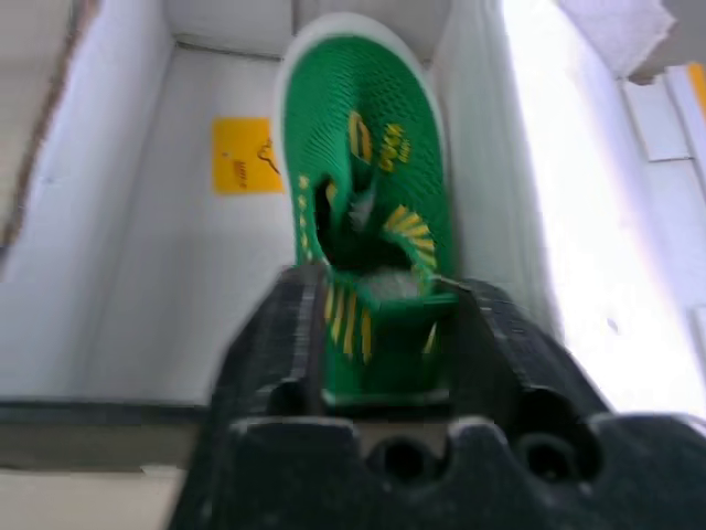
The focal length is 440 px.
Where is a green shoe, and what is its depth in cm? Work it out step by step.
Position in the image: (359, 131)
Endpoints: (293, 216), (447, 203)
Span in the image = √((447 - 293)² + (216 - 203)²) = 155 px
Actual span ≈ 4.8 cm
Depth = focal length × actual span / span in the image = 440 × 4.8 / 155 = 13.6 cm
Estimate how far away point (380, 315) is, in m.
0.105
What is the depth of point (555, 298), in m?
0.093
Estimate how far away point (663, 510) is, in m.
0.050
